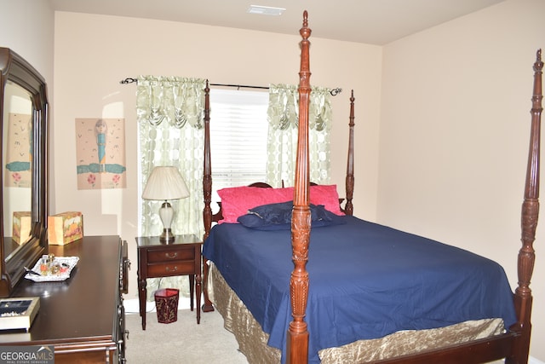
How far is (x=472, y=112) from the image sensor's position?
11.3 ft

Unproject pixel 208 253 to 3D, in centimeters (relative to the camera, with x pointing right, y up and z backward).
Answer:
(-56, -63, -362)

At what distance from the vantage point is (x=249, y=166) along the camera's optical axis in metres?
4.13

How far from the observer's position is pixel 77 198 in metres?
3.61

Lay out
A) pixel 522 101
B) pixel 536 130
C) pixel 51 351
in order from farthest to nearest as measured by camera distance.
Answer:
1. pixel 522 101
2. pixel 536 130
3. pixel 51 351

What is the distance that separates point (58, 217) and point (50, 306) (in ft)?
3.23

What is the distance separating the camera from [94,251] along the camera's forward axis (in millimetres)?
2273

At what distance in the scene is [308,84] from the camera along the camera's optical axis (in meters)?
1.86

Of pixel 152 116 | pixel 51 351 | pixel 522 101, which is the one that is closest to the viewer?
pixel 51 351

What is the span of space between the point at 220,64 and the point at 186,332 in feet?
7.94

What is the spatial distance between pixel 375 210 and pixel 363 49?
179cm

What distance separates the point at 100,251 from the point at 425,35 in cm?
340

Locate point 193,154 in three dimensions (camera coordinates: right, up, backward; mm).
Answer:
(-723, 250, -3797)

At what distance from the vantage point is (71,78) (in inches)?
139

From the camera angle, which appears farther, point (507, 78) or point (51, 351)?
point (507, 78)

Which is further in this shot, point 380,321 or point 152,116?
point 152,116

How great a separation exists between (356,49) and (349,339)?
3289 millimetres

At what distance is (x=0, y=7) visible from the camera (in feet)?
6.14

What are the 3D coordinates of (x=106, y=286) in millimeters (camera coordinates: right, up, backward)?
(-683, -430, -1698)

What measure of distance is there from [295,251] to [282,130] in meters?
2.35

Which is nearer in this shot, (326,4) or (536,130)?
(536,130)

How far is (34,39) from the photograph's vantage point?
270 cm

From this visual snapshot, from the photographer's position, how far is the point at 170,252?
338 centimetres
